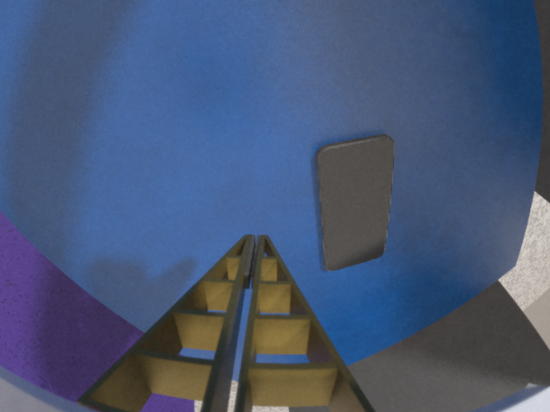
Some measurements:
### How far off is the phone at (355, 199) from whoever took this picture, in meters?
Its depth is about 0.24 meters.

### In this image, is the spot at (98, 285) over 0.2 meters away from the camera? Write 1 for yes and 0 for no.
1

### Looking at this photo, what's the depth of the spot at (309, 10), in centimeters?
Depth: 15 centimeters.

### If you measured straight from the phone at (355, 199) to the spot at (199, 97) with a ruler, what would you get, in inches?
My estimate is 6 inches.

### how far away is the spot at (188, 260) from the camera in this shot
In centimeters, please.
Roughly 26 centimeters from the viewpoint.

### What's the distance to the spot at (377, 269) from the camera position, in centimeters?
Around 31 centimeters.

